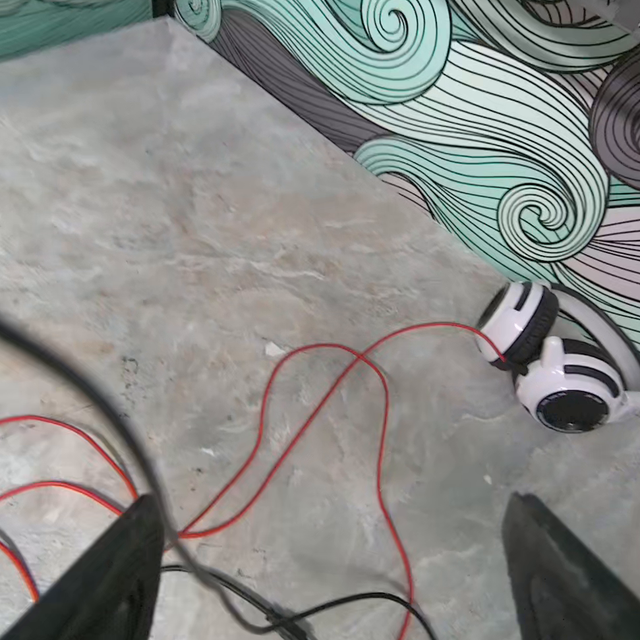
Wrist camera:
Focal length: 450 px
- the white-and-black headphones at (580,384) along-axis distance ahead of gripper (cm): 27.2
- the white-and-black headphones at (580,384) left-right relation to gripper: right
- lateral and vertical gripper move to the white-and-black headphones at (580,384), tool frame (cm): 24.3 right / 20.3 down
